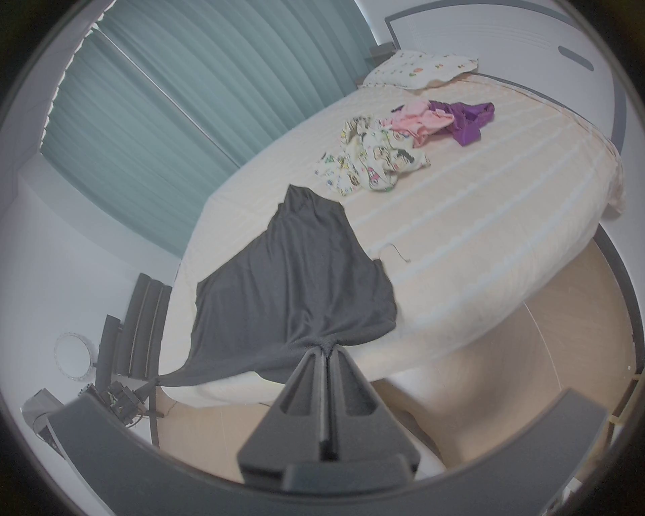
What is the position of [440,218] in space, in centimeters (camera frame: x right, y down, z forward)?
(21.6, -7.3, 27.7)

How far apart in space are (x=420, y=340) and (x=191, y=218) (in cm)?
239.4

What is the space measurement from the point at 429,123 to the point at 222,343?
766 mm

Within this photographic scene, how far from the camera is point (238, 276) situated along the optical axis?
0.482 meters

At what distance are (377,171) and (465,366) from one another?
2.090 feet

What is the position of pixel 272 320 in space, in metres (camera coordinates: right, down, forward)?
(-0.105, 0.131, 0.346)

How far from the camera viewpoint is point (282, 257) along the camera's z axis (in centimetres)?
42.3

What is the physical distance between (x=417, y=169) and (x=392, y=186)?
86 mm

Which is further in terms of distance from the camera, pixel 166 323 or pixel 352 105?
pixel 352 105

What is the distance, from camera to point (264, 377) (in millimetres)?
295

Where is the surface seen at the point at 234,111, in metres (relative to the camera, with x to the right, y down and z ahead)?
(-0.737, -1.237, 1.093)

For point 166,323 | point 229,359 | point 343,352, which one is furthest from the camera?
point 166,323

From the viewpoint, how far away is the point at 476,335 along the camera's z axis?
196 millimetres

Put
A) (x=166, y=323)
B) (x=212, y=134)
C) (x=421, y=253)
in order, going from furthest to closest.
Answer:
(x=212, y=134), (x=166, y=323), (x=421, y=253)

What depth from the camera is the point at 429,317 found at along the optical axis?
221 mm

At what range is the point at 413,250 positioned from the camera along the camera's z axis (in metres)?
0.279

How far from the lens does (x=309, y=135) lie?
816mm

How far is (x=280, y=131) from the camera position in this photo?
133.0cm

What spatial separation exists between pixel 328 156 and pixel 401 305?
48.6cm

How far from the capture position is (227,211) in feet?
2.760

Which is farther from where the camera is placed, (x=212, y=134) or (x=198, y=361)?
(x=212, y=134)

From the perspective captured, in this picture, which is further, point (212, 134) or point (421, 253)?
point (212, 134)

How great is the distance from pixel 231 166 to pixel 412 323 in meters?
1.862
